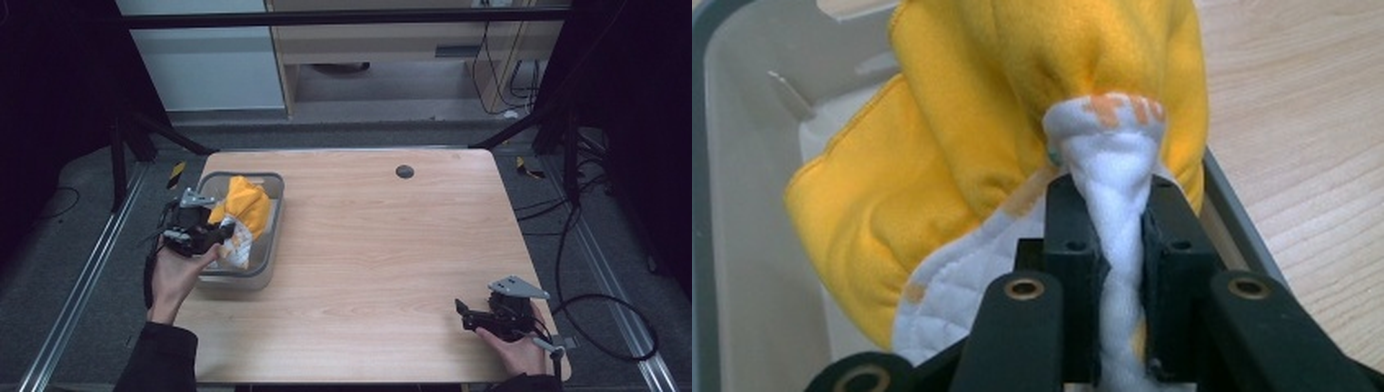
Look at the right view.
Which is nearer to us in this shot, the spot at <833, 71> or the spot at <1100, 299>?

the spot at <1100, 299>

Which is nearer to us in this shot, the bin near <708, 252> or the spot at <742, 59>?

the bin near <708, 252>

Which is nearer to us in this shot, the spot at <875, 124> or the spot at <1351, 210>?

the spot at <875, 124>

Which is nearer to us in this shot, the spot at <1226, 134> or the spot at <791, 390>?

the spot at <791, 390>

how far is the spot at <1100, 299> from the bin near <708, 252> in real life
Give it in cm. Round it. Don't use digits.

seventeen centimetres

